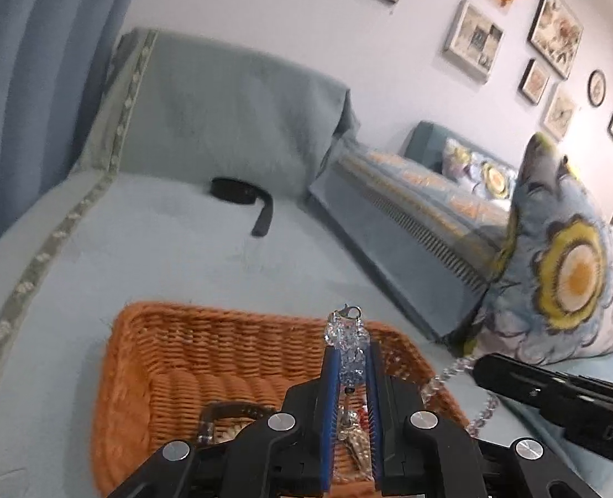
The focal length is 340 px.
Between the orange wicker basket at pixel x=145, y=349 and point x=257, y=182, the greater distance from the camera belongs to point x=257, y=182.
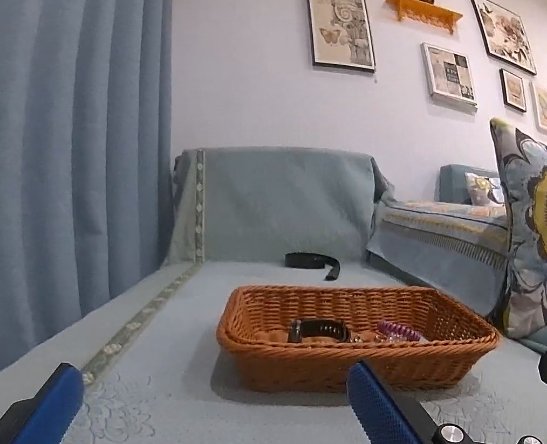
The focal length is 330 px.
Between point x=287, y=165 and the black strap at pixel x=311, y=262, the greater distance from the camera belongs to point x=287, y=165.
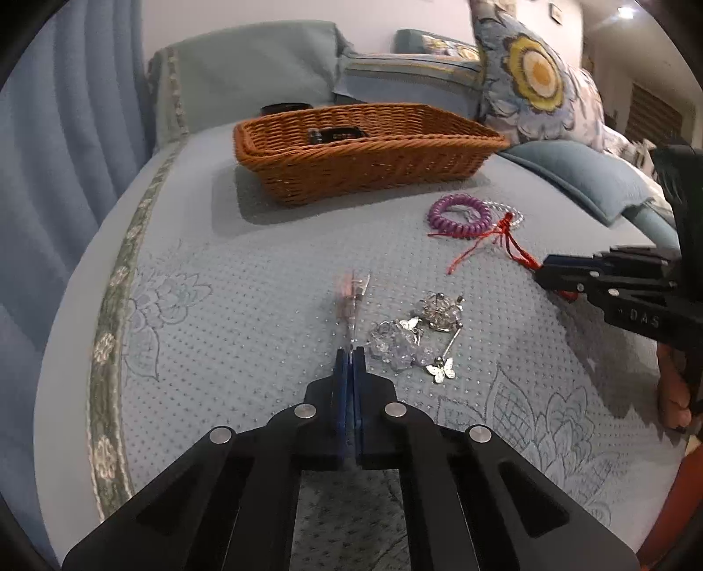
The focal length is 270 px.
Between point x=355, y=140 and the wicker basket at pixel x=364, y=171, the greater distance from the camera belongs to the wicker basket at pixel x=364, y=171.
